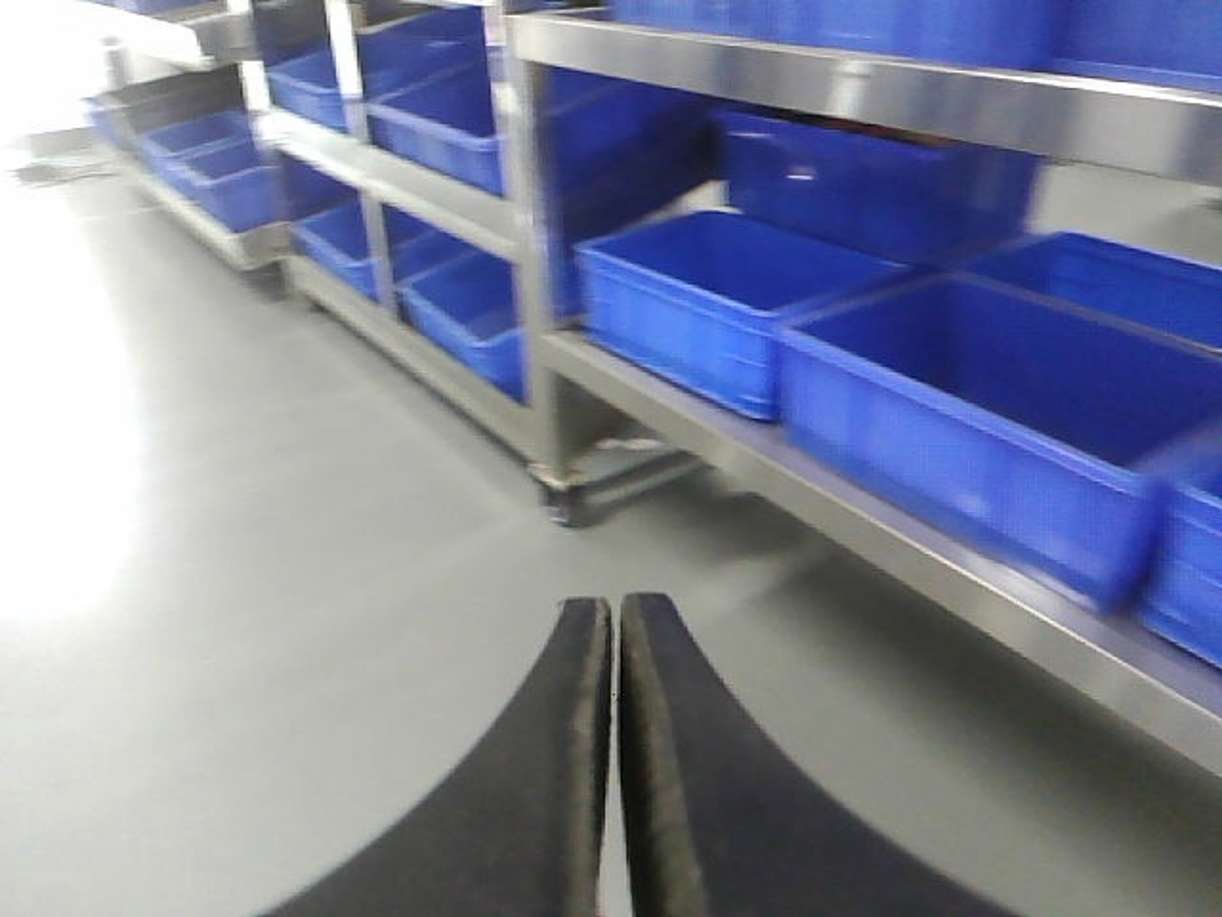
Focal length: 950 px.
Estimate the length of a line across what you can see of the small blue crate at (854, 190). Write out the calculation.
Actual span ≈ 48.8 cm
Edge pixels: (723, 172), (1024, 215)
Apparent span = √((1024 − 723)² + (215 − 172)²) = 304 px
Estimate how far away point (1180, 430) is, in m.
1.122
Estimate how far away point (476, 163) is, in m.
1.623
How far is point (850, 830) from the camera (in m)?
0.069
